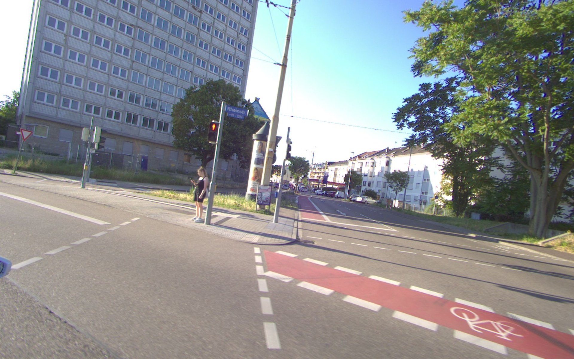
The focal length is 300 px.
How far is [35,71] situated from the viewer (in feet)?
106

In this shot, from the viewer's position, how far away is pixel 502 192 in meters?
19.1

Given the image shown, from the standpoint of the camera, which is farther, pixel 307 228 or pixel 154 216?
pixel 307 228

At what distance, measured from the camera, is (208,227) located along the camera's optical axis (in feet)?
27.2

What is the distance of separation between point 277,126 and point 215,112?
671 inches

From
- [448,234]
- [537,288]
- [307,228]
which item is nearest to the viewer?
[537,288]

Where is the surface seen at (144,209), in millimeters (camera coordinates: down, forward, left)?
(698, 9827, 4801)

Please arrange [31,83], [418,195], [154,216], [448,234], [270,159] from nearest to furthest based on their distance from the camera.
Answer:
[154,216] < [270,159] < [448,234] < [31,83] < [418,195]

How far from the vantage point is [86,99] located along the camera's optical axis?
3603 centimetres

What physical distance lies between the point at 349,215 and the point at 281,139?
27.8ft

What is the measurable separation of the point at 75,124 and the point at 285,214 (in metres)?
33.5

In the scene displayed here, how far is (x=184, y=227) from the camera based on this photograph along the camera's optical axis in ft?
25.8

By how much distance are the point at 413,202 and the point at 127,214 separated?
219 ft

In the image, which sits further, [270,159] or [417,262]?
[270,159]

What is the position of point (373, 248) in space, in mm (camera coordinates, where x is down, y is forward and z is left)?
(1697, 8613, -2477)

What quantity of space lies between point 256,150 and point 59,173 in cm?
1529

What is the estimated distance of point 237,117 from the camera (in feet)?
28.8

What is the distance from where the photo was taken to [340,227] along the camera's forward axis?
12.8m

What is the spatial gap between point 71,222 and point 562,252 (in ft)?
62.9

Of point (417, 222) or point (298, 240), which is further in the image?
point (417, 222)

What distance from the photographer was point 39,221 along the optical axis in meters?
6.55

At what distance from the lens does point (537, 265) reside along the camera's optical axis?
9.44 meters

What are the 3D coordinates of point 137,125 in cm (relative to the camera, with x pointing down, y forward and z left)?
(-817, 4047, 2076)
